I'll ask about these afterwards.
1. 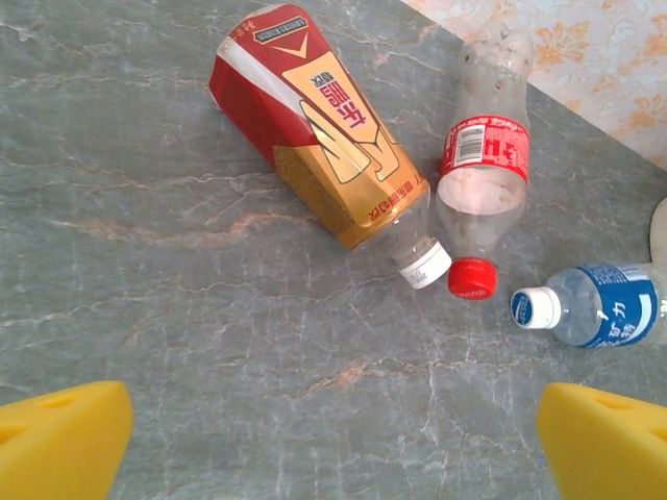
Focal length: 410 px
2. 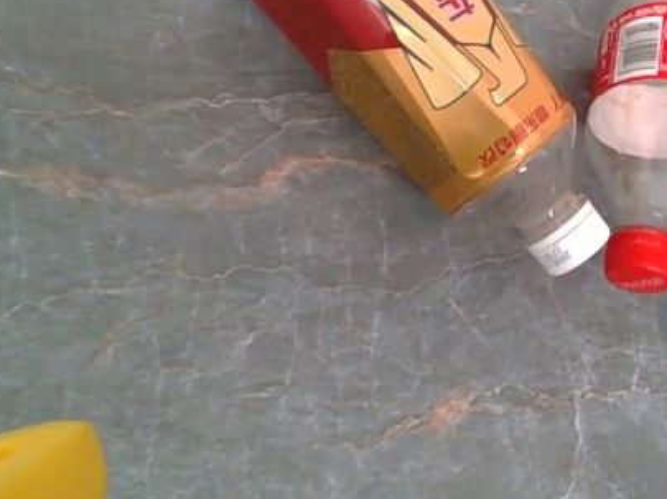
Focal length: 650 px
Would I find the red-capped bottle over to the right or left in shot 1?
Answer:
Right.
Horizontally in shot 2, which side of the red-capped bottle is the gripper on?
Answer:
Left.
